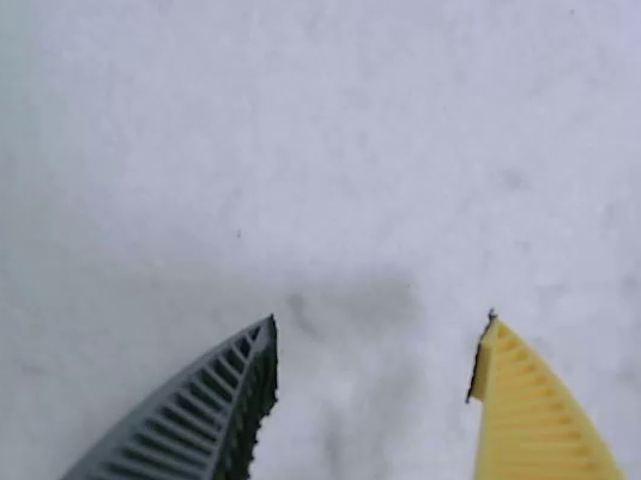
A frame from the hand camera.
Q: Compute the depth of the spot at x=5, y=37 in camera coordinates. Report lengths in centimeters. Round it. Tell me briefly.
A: The spot at x=5, y=37 lies at roughly 15 cm from the camera.
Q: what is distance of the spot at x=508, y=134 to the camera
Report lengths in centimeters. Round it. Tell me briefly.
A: The z-distance from the camera to the spot at x=508, y=134 is 15 cm.
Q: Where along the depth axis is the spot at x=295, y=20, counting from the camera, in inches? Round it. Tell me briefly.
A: The distance between the lens and the spot at x=295, y=20 is 6 in.
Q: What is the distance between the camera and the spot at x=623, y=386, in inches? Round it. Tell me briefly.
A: The depth of the spot at x=623, y=386 is 6 in.
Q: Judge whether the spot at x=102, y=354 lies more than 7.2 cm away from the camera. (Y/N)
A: Y.
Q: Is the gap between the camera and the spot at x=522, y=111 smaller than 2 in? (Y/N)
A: N.
